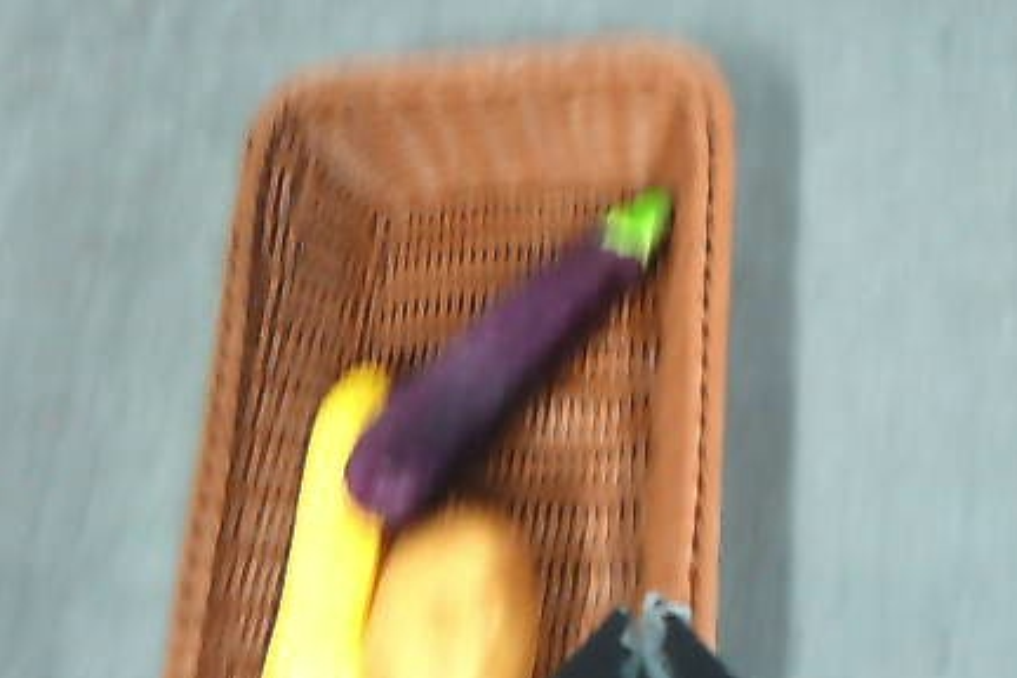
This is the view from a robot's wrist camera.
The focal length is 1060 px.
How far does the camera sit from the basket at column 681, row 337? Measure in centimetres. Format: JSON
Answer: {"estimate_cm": 39.0}
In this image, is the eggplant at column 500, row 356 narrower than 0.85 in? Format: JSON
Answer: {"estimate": false}
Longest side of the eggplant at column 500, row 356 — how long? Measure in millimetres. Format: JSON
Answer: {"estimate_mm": 170}
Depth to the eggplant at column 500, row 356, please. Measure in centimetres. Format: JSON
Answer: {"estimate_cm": 38.4}
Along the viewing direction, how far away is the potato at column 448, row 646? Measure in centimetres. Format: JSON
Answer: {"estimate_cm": 35.4}
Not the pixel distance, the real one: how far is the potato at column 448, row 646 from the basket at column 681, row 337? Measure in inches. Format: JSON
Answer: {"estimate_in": 5.4}
